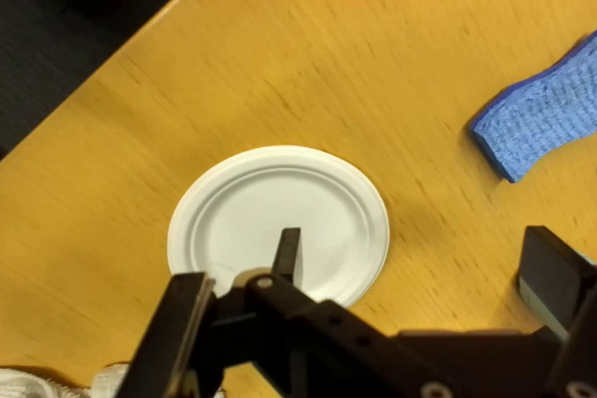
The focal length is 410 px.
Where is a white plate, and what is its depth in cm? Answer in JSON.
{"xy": [281, 187], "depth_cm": 30.9}
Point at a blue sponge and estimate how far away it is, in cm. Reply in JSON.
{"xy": [563, 104], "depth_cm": 28.8}
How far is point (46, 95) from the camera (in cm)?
92.6
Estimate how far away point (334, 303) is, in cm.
10.2
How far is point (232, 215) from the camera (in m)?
0.314
